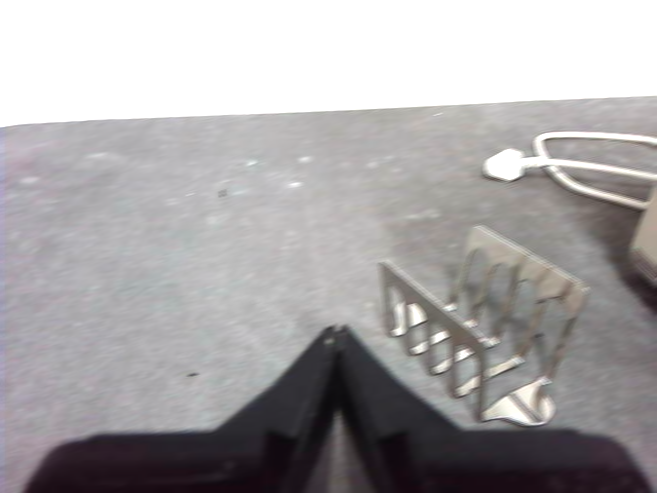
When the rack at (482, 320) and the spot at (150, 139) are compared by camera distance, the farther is the spot at (150, 139).
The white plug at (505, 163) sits 0.505m from the camera.
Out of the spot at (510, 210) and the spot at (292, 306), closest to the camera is the spot at (292, 306).
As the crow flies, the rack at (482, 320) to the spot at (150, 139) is 0.493m.
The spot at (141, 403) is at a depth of 0.259m.
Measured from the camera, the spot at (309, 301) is 0.333m away.
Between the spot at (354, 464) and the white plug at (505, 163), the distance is 0.463m.
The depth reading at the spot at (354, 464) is 0.100m.
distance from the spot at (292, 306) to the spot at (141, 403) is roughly 0.112m
